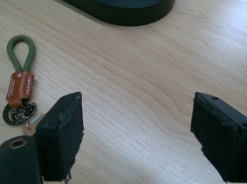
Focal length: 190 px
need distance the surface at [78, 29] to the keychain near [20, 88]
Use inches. They're about 4.4 inches apart.
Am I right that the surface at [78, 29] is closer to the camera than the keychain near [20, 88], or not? nope
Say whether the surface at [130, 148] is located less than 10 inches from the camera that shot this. yep
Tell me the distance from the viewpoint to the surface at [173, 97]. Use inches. The depth is 8.3 inches.
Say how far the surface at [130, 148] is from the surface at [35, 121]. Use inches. I'd say 3.9 inches.
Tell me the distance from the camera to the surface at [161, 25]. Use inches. 10.5 inches.
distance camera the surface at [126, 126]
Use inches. 7.5 inches, roughly.
